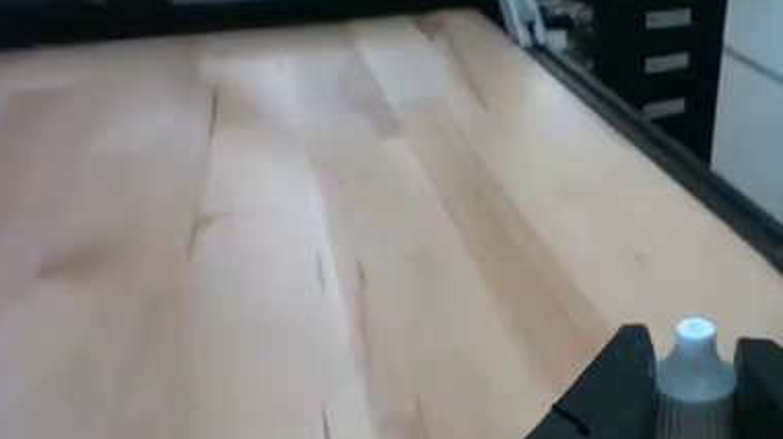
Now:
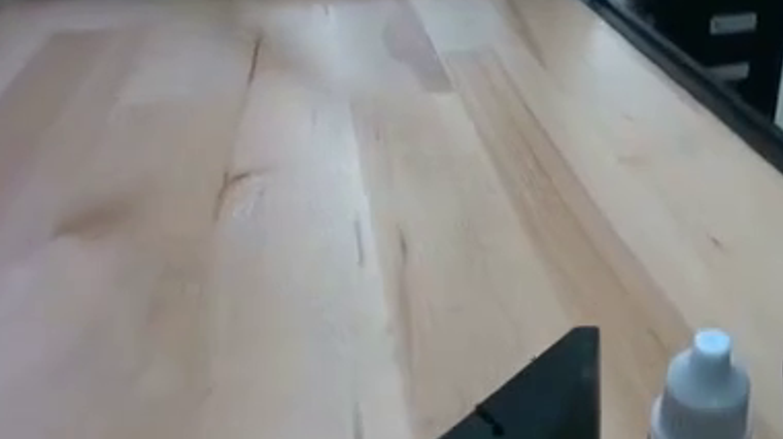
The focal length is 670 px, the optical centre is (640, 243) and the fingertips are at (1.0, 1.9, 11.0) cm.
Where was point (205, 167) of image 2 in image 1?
[175, 212]
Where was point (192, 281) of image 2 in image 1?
[172, 313]
